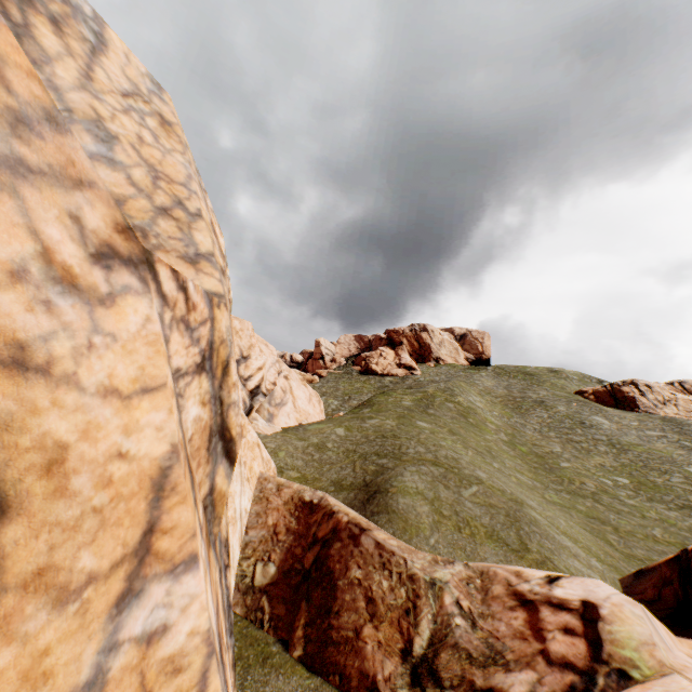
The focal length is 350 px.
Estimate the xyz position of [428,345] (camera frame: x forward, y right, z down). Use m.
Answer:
(79.25, 18.95, -0.12)

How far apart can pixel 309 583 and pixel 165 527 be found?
7.28 metres

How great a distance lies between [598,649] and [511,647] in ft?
5.06

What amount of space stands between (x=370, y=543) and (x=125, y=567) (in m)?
7.70

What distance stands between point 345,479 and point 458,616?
30.1 ft

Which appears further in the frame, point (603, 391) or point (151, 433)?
point (603, 391)

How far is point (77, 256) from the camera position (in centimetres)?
335

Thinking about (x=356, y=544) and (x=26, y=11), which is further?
(x=356, y=544)

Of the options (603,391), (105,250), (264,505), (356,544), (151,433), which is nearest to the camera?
(105,250)

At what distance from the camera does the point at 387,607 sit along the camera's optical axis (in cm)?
838

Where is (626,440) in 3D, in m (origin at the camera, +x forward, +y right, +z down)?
(33.53, 27.19, 9.17)

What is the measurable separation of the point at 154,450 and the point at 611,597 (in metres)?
9.78

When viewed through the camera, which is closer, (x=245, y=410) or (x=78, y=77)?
(x=78, y=77)

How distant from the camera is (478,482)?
15805 mm

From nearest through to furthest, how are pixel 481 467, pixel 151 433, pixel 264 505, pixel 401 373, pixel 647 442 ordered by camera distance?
pixel 151 433
pixel 264 505
pixel 481 467
pixel 647 442
pixel 401 373

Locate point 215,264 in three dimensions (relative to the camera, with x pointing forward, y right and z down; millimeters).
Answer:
(6949, -2617, -1640)

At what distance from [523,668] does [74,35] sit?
551 inches

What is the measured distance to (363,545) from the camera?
9773 millimetres

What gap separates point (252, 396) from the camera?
859 inches

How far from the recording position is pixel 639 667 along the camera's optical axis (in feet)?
20.3

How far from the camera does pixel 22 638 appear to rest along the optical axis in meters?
2.56

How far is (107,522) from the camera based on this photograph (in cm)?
336

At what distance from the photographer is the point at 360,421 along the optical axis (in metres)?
25.7
